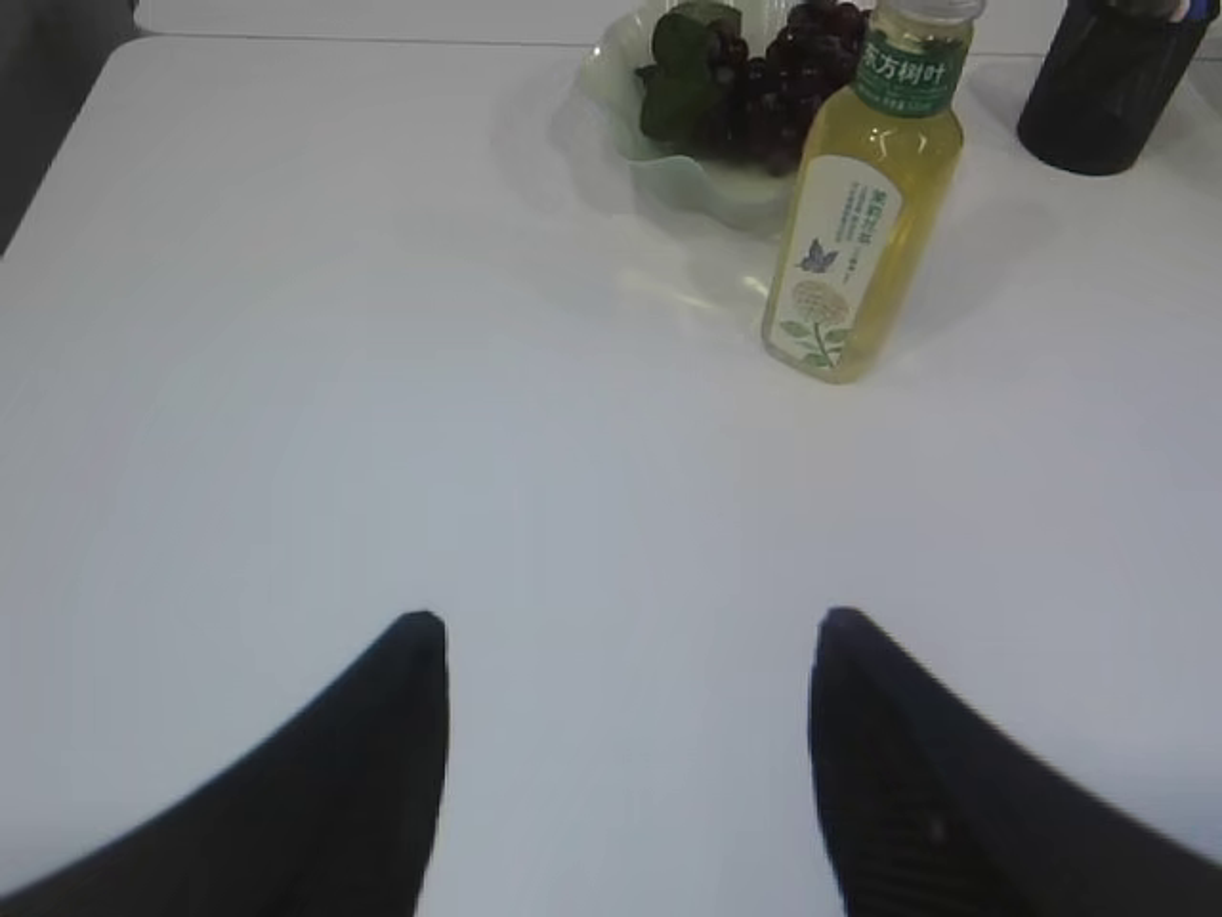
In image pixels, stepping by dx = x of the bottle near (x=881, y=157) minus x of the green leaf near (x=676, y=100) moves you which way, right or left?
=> Right.
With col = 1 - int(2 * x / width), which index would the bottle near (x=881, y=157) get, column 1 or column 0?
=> Column 0.
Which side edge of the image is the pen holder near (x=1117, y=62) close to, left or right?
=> Right.
